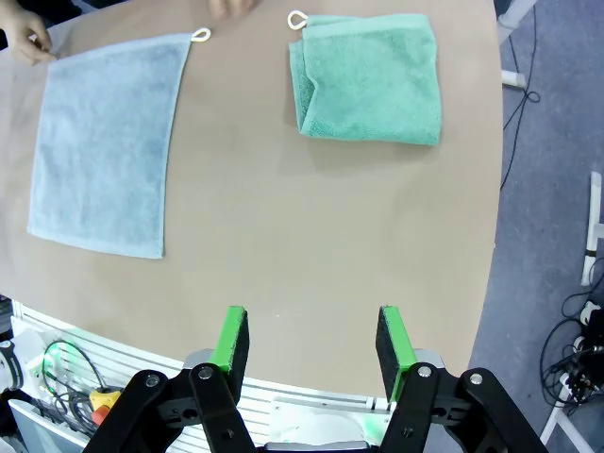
1. Which is at less depth: the surface at x=67, y=218 or the surface at x=500, y=234? Tell me briefly.
The surface at x=67, y=218 sits closer.
2. Which is at less depth: the surface at x=62, y=158 or the surface at x=498, y=66? Tell me briefly.
The surface at x=498, y=66 sits closer.
3. Which is at less depth: the surface at x=103, y=127 or the surface at x=282, y=416? Tell me briefly.
The surface at x=103, y=127 sits closer.
4. What's the range from the camera to the surface at x=67, y=240? Tell me briefly.
Its depth is about 503 mm.
